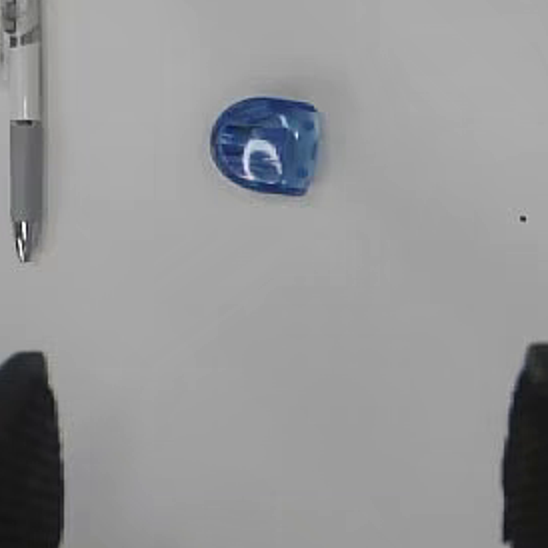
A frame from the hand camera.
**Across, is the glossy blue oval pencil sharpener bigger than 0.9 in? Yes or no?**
yes

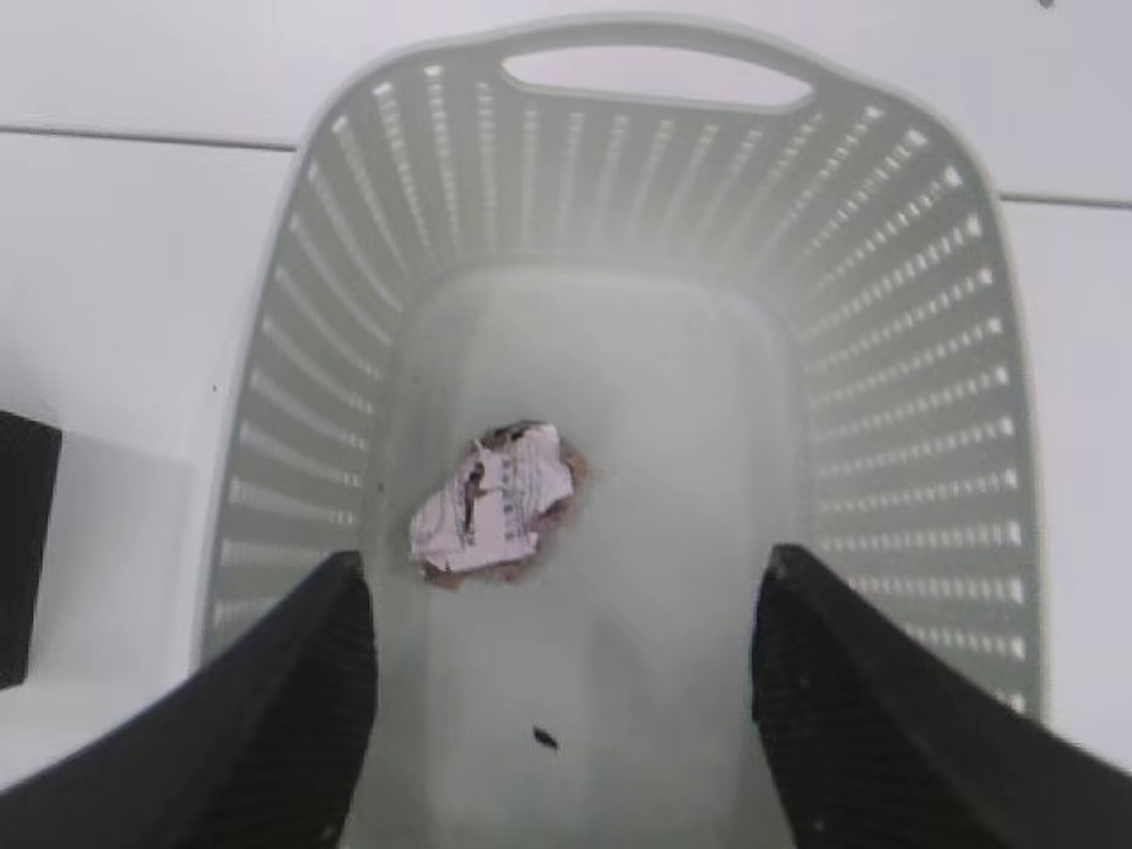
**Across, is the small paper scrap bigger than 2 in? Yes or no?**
no

